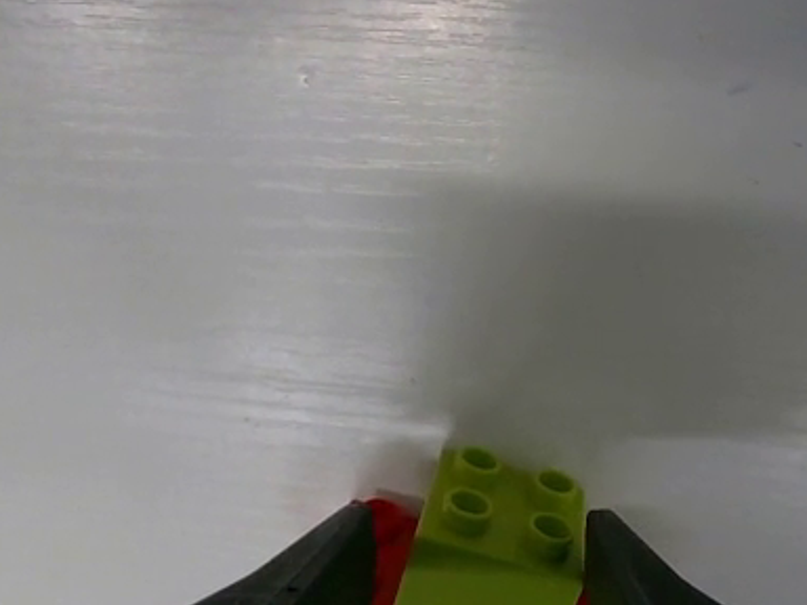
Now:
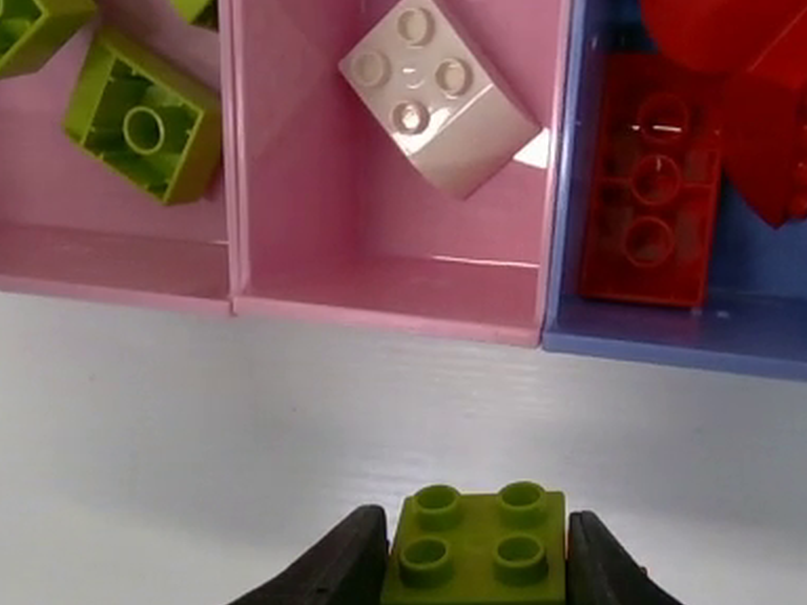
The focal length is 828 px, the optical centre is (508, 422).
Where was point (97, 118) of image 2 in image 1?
out of view
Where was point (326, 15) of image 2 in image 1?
out of view
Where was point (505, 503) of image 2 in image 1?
moved
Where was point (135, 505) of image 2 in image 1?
out of view
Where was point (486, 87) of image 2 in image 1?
out of view
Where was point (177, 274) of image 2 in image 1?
out of view
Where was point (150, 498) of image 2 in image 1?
out of view
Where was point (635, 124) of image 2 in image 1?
out of view
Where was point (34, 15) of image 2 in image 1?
out of view
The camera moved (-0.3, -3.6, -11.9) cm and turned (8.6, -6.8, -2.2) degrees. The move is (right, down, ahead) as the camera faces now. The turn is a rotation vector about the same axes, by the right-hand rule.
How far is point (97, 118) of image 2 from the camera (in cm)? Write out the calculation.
Match in image 1: out of view, so can't triangulate
Depth by eye ~ 23.8 cm
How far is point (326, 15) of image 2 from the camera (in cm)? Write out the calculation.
Match in image 1: out of view, so can't triangulate
Depth by eye ~ 21.5 cm
